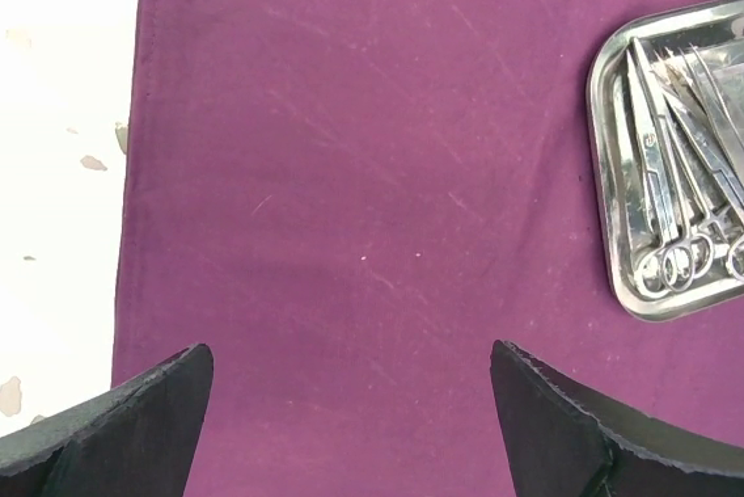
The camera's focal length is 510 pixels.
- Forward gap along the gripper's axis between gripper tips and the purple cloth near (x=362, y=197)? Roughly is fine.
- 11 centimeters.
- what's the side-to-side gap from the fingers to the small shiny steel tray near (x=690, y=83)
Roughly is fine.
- Right 18 centimeters.
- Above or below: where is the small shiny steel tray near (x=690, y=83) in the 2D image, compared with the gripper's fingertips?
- Above.
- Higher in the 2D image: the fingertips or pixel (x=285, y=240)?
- Pixel (x=285, y=240).
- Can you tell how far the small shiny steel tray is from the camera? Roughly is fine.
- 27 centimeters.
